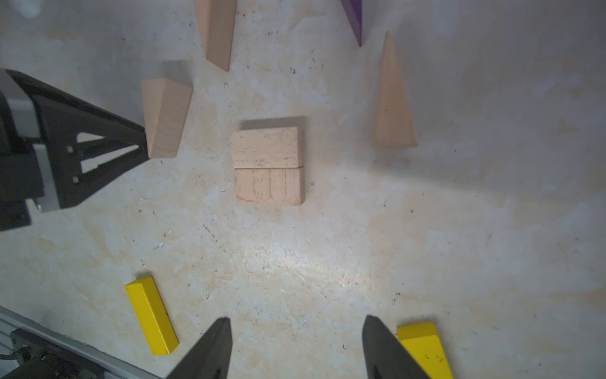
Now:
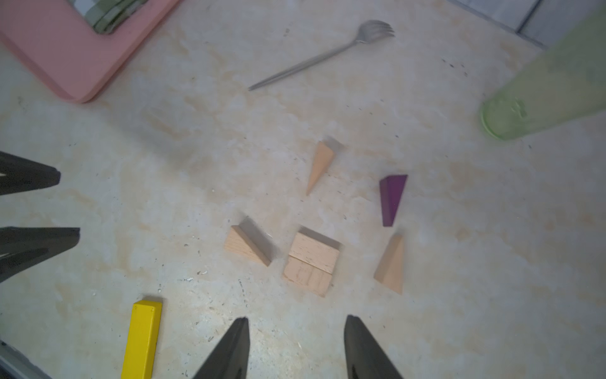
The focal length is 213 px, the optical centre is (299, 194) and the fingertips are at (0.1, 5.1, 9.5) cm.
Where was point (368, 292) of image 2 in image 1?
[369, 170]
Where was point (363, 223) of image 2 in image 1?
[325, 62]
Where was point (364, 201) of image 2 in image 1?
[313, 22]
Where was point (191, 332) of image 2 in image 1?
[188, 294]
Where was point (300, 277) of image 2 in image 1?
[258, 192]
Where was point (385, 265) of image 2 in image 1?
[377, 114]
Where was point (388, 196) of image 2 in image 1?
out of view
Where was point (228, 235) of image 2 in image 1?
[170, 180]
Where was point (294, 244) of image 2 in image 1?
[233, 150]
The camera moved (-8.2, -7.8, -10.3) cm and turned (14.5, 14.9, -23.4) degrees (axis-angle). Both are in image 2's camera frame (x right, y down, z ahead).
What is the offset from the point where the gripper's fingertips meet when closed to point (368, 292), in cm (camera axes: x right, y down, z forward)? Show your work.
In image 1: (369, 170)
Lens distortion: small
With the camera's turn undone = (369, 170) rotated by (-14.5, -14.9, 23.4) degrees = (306, 241)
Shift in x = 306 − 368 = -62 px
Pixels from centre = 306 − 299 = 7 px
Depth = (focal length × move right − pixels from centre × move ahead) ÷ shift = (213 × (-8.2) − 7 × (-10.3)) ÷ (-62) = (-1746.6 − (-72.1)) ÷ (-62) = -1674.5 ÷ (-62) = 27.0 cm
Right of the camera ≈ 8.8 cm
Down from the camera ≈ 11.7 cm
Offset = (right, down, depth) − fingertips = (8.8, 11.7, 27.0) − (0.1, 5.1, 9.5) = (8.7, 6.6, 17.5) cm
Between the fingers? no
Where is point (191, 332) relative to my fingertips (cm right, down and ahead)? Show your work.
In image 1: (188, 294)
Lens distortion: small
With the camera's turn undone = (188, 294) rotated by (-14.5, -14.9, 23.4) degrees = (15, 312)
Shift in x = 15 − 191 = -176 px
Pixels from centre = 15 − 299 = -284 px
Depth = (focal length × move right − pixels from centre × move ahead) ÷ shift = (213 × (-8.2) − (-284) × (-10.3)) ÷ (-176) = (-1746.6 − 2925.2) ÷ (-176) = -4671.8 ÷ (-176) = 26.5 cm
Right of the camera ≈ -13.4 cm
Down from the camera ≈ 16.0 cm
Offset = (right, down, depth) − fingertips = (-13.4, 16.0, 26.5) − (0.1, 5.1, 9.5) = (-13.5, 10.9, 17.0) cm
Between the fingers? no
